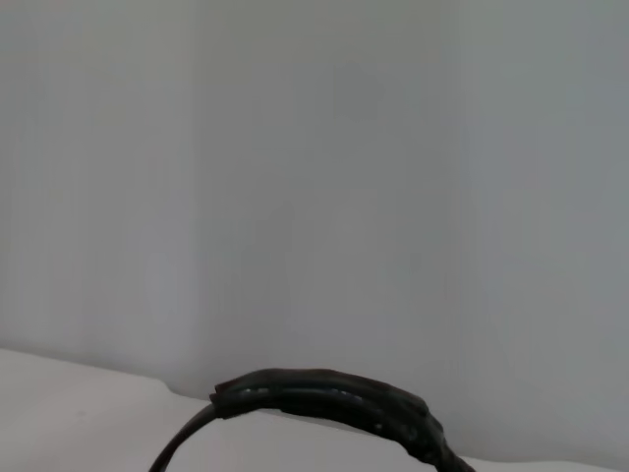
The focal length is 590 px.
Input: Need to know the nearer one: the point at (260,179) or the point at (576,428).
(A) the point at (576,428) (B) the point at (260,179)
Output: A
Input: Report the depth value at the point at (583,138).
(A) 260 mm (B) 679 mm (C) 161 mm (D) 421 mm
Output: D
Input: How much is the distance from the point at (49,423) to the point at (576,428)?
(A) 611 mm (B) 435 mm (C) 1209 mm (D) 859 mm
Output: B
